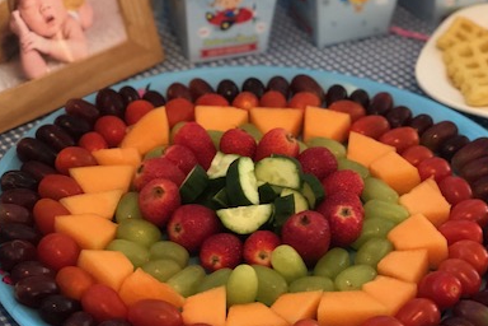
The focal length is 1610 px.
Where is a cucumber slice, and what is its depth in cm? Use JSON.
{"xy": [245, 218], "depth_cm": 107.1}
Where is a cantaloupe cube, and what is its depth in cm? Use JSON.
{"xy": [347, 308], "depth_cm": 101.0}
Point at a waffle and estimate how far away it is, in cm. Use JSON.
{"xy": [484, 70], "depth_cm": 128.4}
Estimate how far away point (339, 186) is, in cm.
110.0
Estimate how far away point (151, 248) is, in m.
1.070
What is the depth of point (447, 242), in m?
1.088
